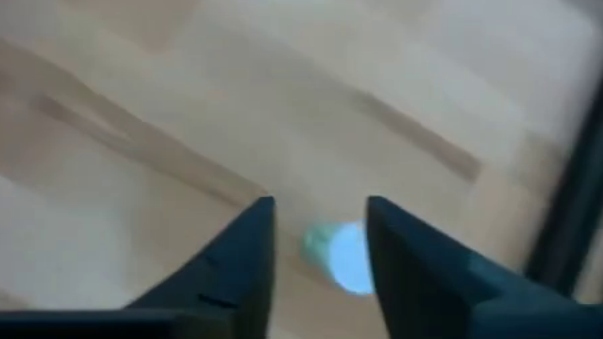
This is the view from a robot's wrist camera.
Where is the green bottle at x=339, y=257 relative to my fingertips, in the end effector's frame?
right: 10 millimeters / down: 49 millimeters / forward: 57 millimeters
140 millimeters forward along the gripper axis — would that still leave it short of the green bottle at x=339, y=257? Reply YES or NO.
NO
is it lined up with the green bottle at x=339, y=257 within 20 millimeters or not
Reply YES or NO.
NO
